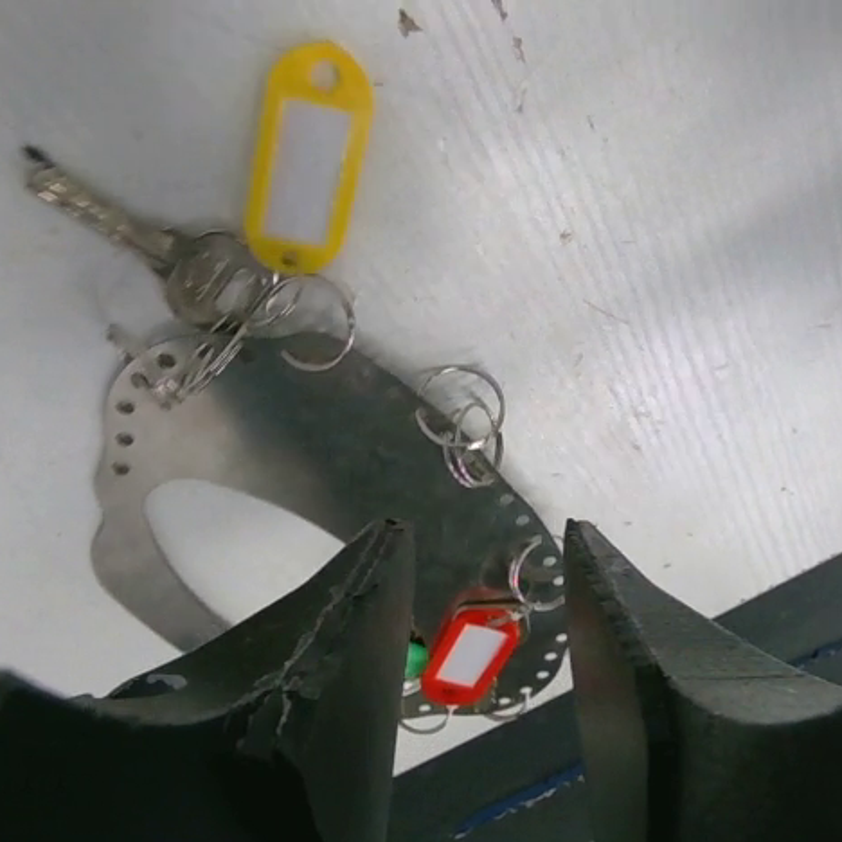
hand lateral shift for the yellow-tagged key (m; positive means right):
-0.036
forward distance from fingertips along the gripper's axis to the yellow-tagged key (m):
0.075
